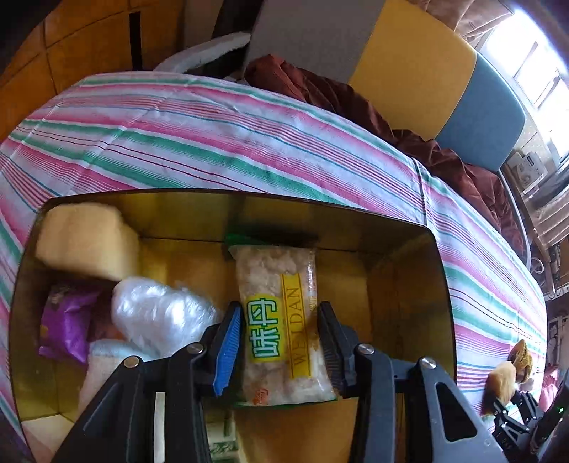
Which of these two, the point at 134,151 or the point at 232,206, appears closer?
the point at 232,206

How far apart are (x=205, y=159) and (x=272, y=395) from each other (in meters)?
0.187

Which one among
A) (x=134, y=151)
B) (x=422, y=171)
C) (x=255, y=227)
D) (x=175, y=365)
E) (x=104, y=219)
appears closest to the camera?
(x=175, y=365)

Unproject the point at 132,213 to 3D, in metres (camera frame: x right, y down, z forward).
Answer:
(-0.089, -0.021, 0.108)

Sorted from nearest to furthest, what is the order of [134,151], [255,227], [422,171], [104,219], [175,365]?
[175,365]
[104,219]
[255,227]
[134,151]
[422,171]

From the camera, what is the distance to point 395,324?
5.68 inches

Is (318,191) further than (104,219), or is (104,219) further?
(318,191)

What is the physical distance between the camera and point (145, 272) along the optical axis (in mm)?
125

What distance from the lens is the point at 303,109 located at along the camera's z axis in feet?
0.783

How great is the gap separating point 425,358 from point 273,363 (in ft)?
0.245

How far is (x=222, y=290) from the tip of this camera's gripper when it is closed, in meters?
0.038

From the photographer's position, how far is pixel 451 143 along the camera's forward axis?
1.855 ft

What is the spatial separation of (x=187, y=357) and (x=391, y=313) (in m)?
0.144

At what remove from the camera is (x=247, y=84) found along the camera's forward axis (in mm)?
275

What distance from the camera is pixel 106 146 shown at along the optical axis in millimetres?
162

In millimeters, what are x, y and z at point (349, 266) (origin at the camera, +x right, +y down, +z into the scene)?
(52, 14, 157)

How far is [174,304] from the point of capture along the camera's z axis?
9.3 centimetres

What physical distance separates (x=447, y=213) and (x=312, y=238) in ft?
0.725

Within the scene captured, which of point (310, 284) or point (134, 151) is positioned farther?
point (134, 151)

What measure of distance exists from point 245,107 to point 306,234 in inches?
7.32

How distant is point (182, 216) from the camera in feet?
0.383

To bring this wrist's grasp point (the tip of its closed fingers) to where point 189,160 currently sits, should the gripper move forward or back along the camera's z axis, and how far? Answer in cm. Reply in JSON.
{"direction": "forward", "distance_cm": 4.1}

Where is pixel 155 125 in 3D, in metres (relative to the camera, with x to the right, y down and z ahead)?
(-0.138, -0.136, 0.185)

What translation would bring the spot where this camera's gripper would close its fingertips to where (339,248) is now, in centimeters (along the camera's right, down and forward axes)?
(4.3, -3.5, 2.5)

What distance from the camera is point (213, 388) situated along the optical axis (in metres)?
0.062

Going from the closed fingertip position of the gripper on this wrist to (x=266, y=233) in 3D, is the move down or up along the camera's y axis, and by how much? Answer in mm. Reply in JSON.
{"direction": "up", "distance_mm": 44}

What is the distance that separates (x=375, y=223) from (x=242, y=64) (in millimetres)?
796
